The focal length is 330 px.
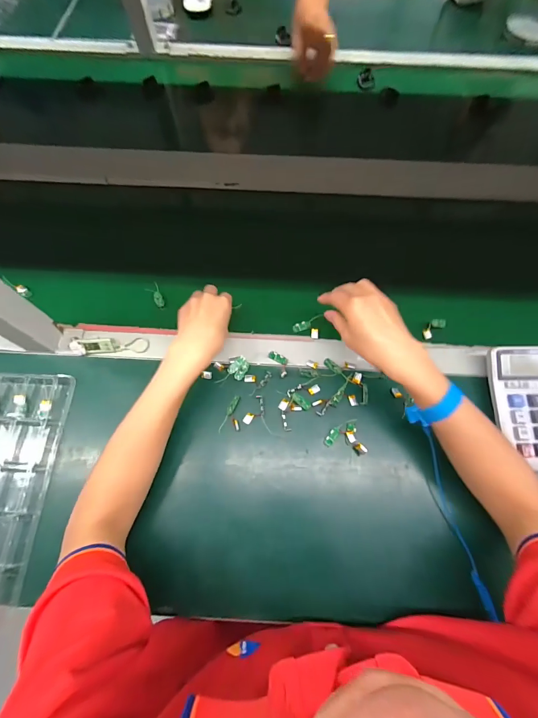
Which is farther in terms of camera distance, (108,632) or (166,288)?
(166,288)

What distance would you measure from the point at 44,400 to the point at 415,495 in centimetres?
50.1

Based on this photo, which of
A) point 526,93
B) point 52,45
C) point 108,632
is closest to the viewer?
point 108,632

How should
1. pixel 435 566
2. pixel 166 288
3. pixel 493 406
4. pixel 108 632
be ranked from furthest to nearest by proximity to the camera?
pixel 166 288 > pixel 493 406 > pixel 435 566 > pixel 108 632

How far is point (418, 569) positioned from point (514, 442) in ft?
0.644

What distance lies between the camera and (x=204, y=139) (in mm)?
1111

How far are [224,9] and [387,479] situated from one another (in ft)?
3.597

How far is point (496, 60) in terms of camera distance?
30.65 inches

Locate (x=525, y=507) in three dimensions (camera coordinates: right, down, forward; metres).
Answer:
(0.260, 0.151, 0.329)

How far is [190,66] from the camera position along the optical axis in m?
0.919

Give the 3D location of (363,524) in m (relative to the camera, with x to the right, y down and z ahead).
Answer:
(0.117, 0.205, 0.406)

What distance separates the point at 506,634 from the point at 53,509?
1.578 feet

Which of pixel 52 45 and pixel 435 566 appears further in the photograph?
pixel 52 45

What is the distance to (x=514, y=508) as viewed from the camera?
0.334m

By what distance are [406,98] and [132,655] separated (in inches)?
38.37

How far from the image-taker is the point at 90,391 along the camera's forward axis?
1.516ft

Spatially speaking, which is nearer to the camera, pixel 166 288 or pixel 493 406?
pixel 493 406

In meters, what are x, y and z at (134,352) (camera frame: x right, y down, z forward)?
(-0.195, -0.009, 0.486)

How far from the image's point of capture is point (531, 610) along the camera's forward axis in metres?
0.268

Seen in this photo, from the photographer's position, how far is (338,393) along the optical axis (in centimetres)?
45.1

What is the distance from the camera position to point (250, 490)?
41.5 centimetres

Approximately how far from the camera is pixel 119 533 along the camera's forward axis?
0.359 meters

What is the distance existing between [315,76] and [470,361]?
656mm
